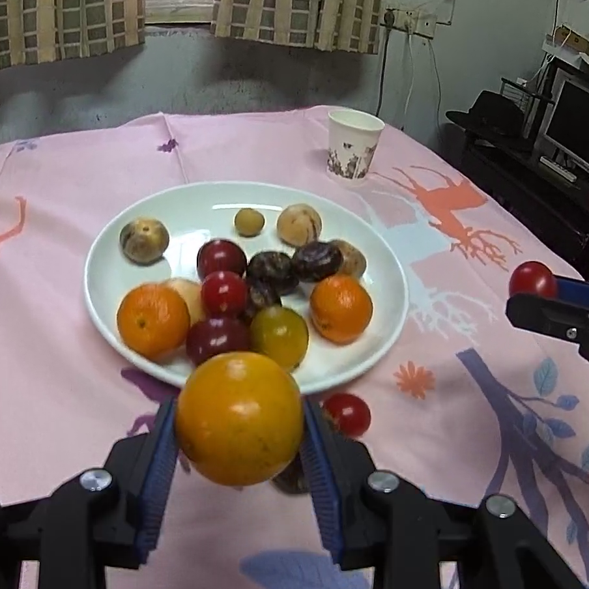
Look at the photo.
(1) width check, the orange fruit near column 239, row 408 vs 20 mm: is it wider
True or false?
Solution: true
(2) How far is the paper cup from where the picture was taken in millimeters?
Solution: 427 mm
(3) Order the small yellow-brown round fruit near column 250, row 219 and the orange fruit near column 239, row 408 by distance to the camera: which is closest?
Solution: the orange fruit
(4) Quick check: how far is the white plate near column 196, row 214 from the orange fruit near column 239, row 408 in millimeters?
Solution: 310 mm
